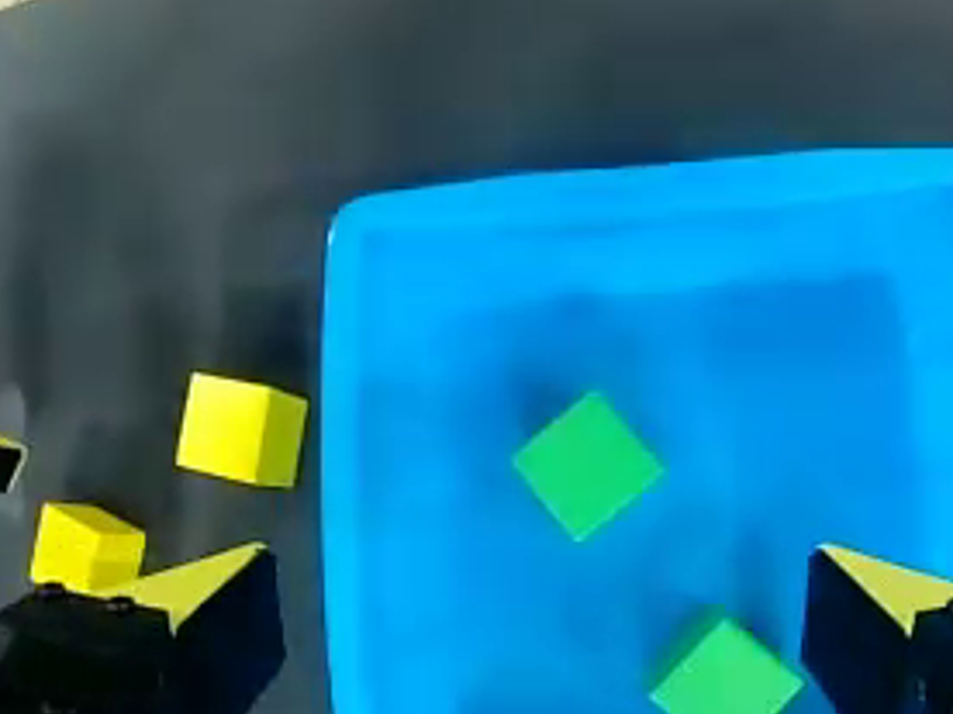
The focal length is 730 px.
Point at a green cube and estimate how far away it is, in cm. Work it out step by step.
Pixel: (588, 463)
Edges: (542, 503), (630, 430)
Size in the image = sqrt((630 - 542)^2 + (503 - 430)^2) = 114 px
Physical size: about 2.9 cm
Distance = focal length * physical size / size in the image = 730 * 2.9 / 114 = 18.6 cm
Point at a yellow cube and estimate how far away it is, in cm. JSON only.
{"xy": [243, 432], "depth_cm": 20.1}
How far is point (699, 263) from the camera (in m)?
0.199
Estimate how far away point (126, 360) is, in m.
0.243
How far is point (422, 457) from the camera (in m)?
0.207
